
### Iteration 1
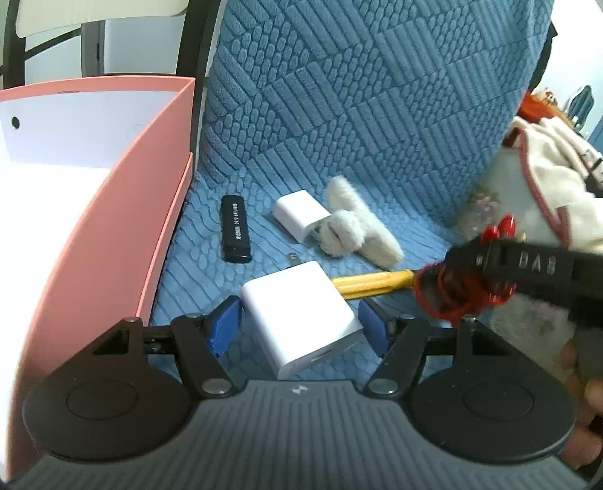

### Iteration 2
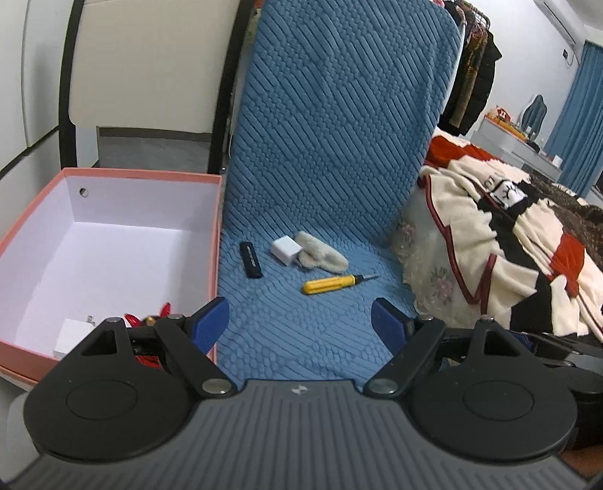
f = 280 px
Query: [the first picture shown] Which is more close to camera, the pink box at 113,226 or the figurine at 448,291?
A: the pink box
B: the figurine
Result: A: the pink box
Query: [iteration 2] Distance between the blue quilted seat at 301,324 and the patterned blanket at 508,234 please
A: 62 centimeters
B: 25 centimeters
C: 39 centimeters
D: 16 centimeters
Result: C: 39 centimeters
